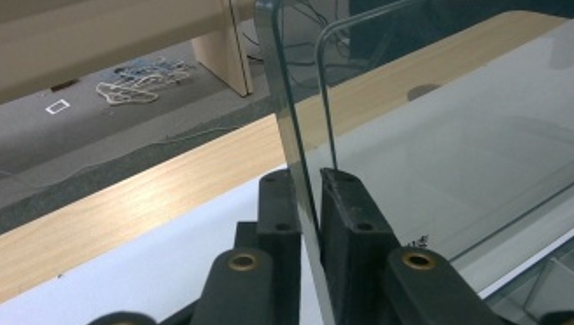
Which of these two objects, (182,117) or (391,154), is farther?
(182,117)

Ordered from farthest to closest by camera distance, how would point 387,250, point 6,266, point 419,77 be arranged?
point 6,266
point 419,77
point 387,250

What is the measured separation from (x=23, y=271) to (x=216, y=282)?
27.3 cm

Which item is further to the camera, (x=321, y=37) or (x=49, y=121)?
(x=49, y=121)

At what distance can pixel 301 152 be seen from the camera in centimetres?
9.9

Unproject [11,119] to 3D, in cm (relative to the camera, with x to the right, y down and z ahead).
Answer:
(-134.2, -20.9, 179.6)

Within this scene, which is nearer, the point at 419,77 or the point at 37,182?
the point at 419,77

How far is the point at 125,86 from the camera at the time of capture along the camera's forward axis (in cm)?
189.1

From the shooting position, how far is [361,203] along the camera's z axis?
86 millimetres

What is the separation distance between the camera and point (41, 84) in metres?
1.271

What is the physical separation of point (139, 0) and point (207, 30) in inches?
10.77

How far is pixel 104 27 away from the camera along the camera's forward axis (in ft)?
4.218

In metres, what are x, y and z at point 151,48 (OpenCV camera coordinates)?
(-0.507, -0.427, 1.410)

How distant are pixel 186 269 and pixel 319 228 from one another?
0.475 ft

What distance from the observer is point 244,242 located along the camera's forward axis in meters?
0.084

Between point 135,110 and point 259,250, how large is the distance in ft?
5.929

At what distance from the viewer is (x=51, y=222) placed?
299 millimetres

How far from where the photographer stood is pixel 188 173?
329mm

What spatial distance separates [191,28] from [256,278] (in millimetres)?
1516

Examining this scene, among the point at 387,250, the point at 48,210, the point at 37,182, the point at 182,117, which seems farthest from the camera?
the point at 182,117

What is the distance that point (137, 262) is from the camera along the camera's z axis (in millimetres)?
232

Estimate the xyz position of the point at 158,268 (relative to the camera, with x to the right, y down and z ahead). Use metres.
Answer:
(-0.079, 0.065, 0.227)

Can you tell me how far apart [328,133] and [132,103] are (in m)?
1.854
